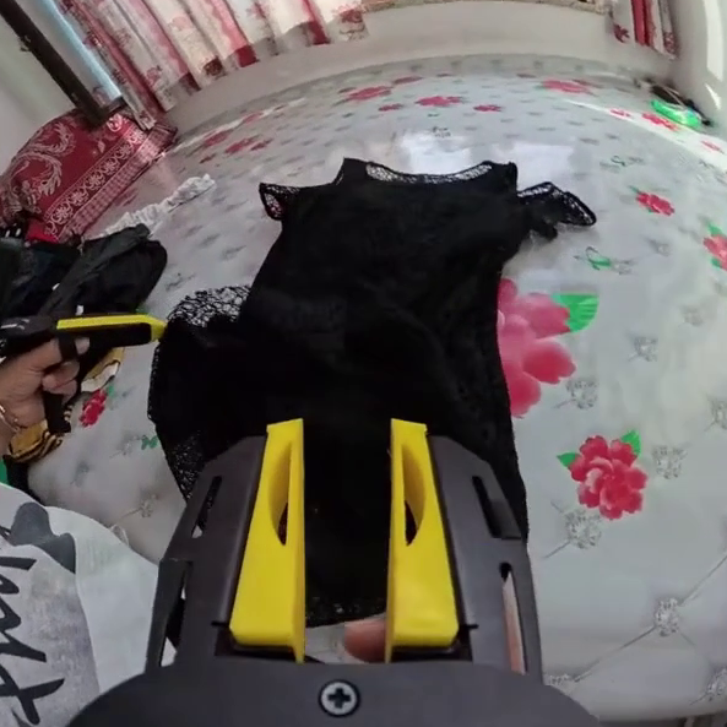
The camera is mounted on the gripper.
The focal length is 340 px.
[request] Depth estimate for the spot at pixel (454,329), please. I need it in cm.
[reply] Maybe 41.2 centimetres.
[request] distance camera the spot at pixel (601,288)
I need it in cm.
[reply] About 43.6 centimetres from the camera.
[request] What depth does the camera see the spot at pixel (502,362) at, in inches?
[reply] 15.8 inches.
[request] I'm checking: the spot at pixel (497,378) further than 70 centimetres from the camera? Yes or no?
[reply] No.
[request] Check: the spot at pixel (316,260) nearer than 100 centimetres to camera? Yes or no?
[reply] Yes.
